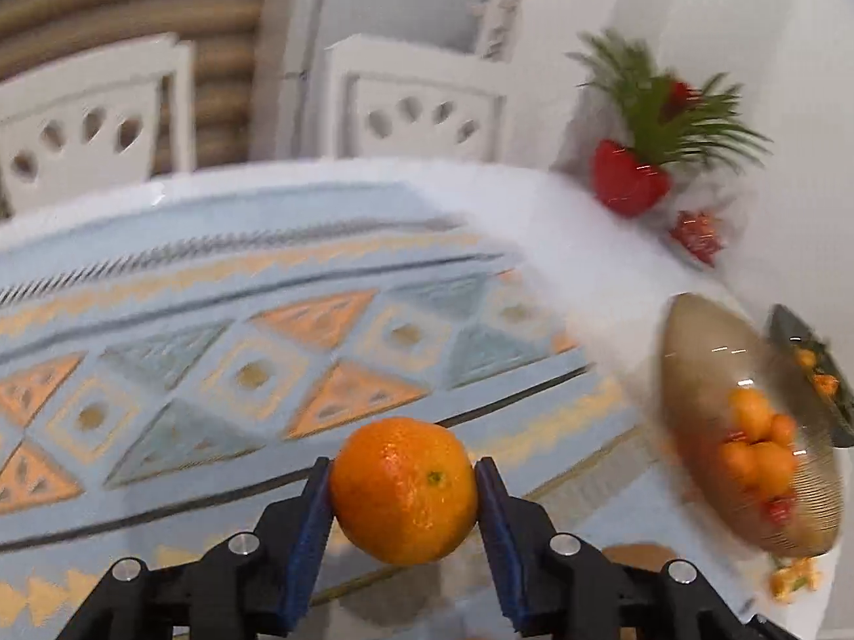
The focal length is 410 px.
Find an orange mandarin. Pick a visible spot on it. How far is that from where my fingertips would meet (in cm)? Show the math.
Where the fingertips would meet: pixel (402, 474), depth ≈ 13.1 cm
Orange mandarin: pixel (403, 490), depth ≈ 9.6 cm
Ahead = object depth - fingertip depth = 9.6 - 13.1 = -3.5 cm
Right of the fingertips ≈ 0.0 cm
Down from the fingertips ≈ -0.5 cm
Total distance = √(ahead² + right² + down²) = √((-3.5)² + 0.0² + (-0.5)²) = 3.5 cm
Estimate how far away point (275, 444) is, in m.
0.200
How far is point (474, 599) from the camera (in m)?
0.169
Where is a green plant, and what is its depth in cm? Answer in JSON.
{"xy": [649, 115], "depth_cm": 47.6}
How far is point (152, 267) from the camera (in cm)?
25.5
